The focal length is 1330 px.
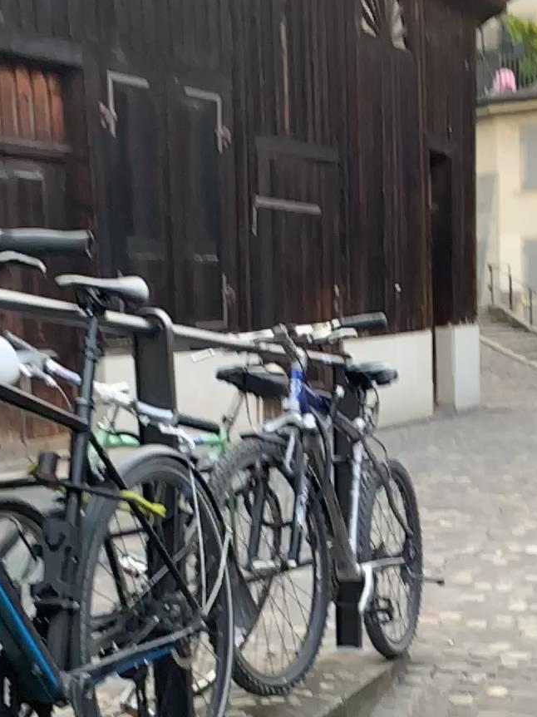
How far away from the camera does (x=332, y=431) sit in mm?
4051

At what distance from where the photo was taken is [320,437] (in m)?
4.03

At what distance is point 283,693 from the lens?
133 inches

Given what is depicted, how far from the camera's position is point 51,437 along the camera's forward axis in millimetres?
2404

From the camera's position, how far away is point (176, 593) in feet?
9.02
